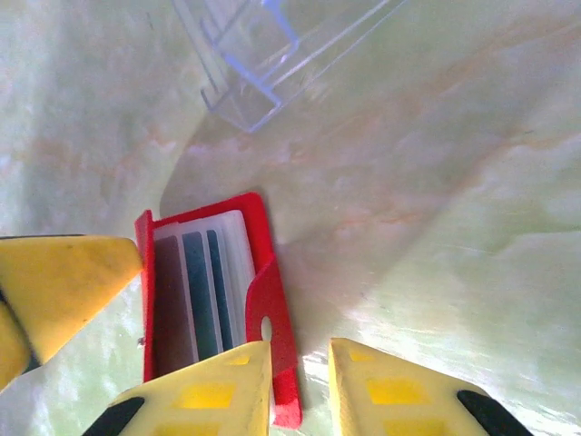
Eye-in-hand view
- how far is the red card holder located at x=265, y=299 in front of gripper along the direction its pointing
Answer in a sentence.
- The remaining forward travel before the fingers are even with the red card holder located at x=265, y=299 is 1.8 inches.
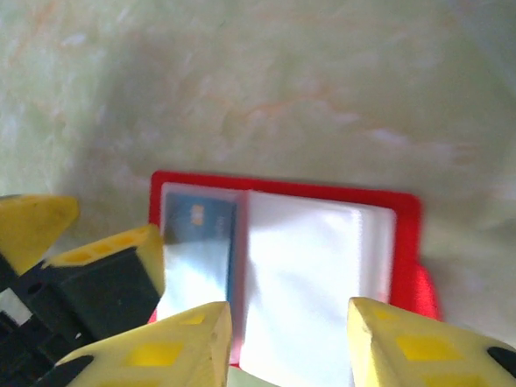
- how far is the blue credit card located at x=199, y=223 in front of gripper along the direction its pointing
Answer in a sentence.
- The remaining forward travel before the fingers are even with the blue credit card located at x=199, y=223 is 3.7 inches.
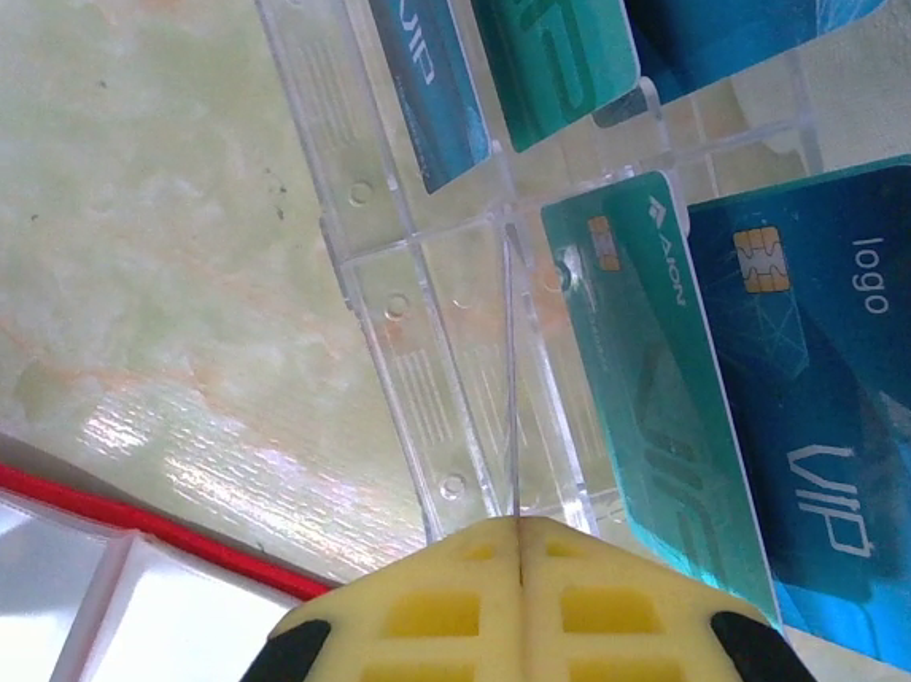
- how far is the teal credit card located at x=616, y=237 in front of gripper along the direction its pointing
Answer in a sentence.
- The remaining forward travel before the fingers are even with the teal credit card located at x=616, y=237 is 1.7 inches.
